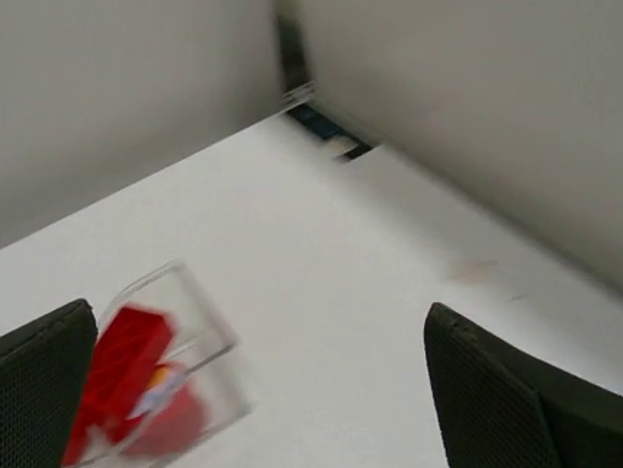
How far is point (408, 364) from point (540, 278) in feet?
0.353

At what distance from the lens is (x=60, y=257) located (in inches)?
17.87

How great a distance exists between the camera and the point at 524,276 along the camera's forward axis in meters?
0.376

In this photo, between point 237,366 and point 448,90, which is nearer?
point 237,366

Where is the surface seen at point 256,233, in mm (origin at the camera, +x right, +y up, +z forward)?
(-43, 0, 443)

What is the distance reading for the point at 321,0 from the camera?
0.507 metres

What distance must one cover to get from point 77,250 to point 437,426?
315 millimetres

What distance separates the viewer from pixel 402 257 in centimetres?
40.2

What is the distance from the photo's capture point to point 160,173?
0.520m

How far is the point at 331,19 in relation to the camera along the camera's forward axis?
1.662 feet

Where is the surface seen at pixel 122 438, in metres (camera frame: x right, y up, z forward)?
(-0.098, -0.106, 0.285)

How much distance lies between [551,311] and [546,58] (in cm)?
15.0

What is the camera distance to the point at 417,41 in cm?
42.5

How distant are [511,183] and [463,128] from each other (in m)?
0.054

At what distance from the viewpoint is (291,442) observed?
312mm

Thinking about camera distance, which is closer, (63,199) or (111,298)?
(111,298)

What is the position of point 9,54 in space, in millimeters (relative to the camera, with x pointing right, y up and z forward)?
(-242, 144, 445)

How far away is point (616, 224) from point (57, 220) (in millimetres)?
470

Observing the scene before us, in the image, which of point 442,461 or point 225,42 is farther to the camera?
point 225,42

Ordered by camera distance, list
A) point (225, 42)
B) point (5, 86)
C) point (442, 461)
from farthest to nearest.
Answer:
point (225, 42) → point (5, 86) → point (442, 461)

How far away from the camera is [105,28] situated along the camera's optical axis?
0.475 metres

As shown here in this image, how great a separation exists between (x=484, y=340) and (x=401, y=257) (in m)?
0.288

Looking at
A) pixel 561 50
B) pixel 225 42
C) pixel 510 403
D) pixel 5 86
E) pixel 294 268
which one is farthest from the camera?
pixel 225 42
